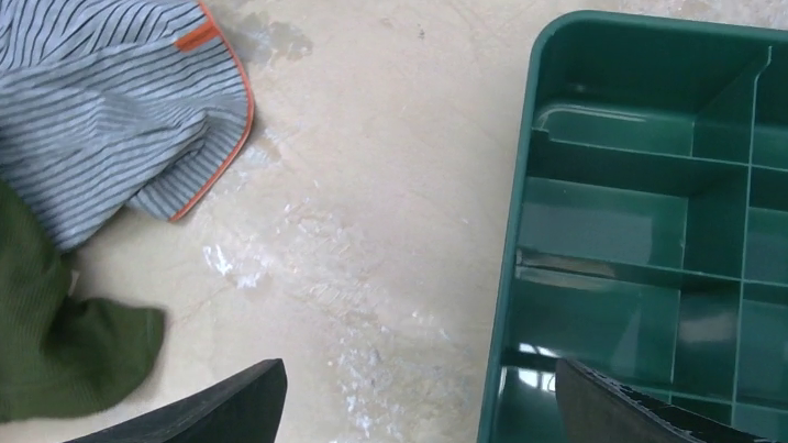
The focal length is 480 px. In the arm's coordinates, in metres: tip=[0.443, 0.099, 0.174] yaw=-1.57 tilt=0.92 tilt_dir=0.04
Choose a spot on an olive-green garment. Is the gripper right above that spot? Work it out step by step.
Olive-green garment: pixel (53, 354)
Where the gripper would land: (435, 352)
Offset right in the picture ≈ -0.220 m
Offset up in the picture ≈ 0.001 m
Picture right, in the arm's axes = (cos(yaw), sin(yaw)) = (cos(-1.57), sin(-1.57)) = (0.001, -1.000)
Picture up, in the arm's axes = (-sin(yaw), cos(yaw)) = (1.000, 0.001)
Move = offset right × picture right + offset up × picture up = -0.220 × (0.001, -1.000) + 0.001 × (1.000, 0.001) = (0.001, 0.220) m
Target = tip + move = (0.443, 0.099) + (0.001, 0.220) = (0.444, 0.319) m
Length of the move = √(0.001² + 0.220²) = 0.220 m
Lined up (within 0.02 m)? 0.220 ≥ 0.02, so no
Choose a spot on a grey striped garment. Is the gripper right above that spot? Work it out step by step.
Grey striped garment: pixel (114, 109)
Where the gripper would land: (435, 352)
Offset right in the picture ≈ -0.209 m
Offset up in the picture ≈ 0.159 m
Picture right, in the arm's axes = (cos(yaw), sin(yaw)) = (cos(-1.57), sin(-1.57)) = (0.001, -1.000)
Picture up, in the arm's axes = (-sin(yaw), cos(yaw)) = (1.000, 0.001)
Move = offset right × picture right + offset up × picture up = -0.209 × (0.001, -1.000) + 0.159 × (1.000, 0.001) = (0.159, 0.209) m
Target = tip + move = (0.443, 0.099) + (0.159, 0.209) = (0.602, 0.308) m
Length of the move = √(0.159² + 0.209²) = 0.263 m
Lined up (within 0.02 m)? 0.263 ≥ 0.02, so no
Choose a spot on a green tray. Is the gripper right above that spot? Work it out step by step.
Green tray: pixel (710, 241)
Where the gripper would land: (435, 352)
Offset right in the picture ≈ 0.161 m
Offset up in the picture ≈ 0.061 m
Picture right, in the arm's axes = (cos(yaw), sin(yaw)) = (cos(-1.57), sin(-1.57)) = (0.001, -1.000)
Picture up, in the arm's axes = (-sin(yaw), cos(yaw)) = (1.000, 0.001)
Move = offset right × picture right + offset up × picture up = 0.161 × (0.001, -1.000) + 0.061 × (1.000, 0.001) = (0.061, -0.161) m
Target = tip + move = (0.443, 0.099) + (0.061, -0.161) = (0.504, -0.062) m
Length of the move = √(0.061² + (-0.161)²) = 0.172 m
Lined up (within 0.02 m)? 0.172 ≥ 0.02, so no
